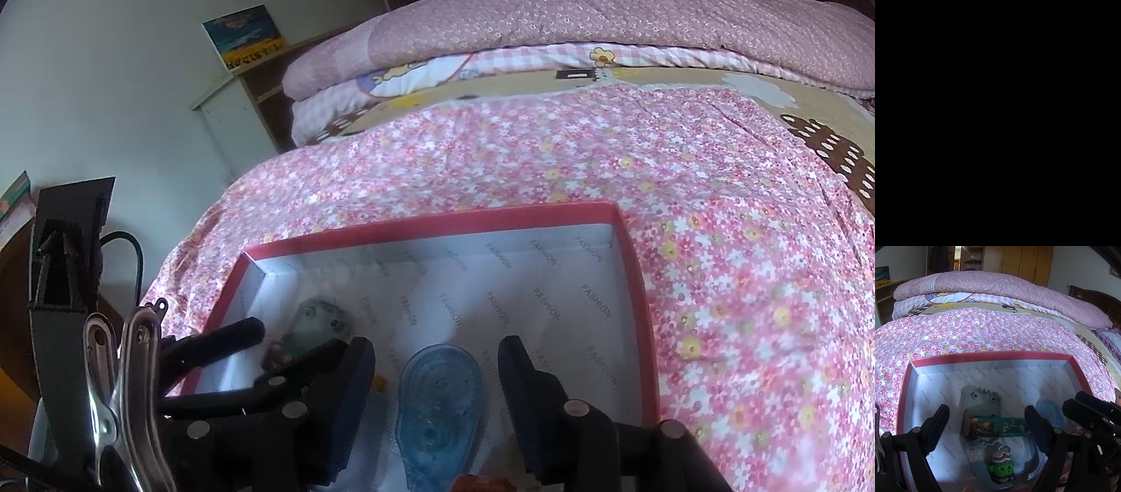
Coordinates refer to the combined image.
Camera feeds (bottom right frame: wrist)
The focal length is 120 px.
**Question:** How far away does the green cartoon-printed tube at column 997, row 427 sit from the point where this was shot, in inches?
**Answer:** 4

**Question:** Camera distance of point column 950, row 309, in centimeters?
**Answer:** 44

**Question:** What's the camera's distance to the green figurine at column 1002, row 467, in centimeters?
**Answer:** 8

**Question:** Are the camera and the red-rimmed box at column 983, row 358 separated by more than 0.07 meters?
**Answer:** Yes.

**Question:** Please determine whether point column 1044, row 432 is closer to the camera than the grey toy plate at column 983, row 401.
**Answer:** Yes.

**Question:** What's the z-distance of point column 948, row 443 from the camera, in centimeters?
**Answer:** 10

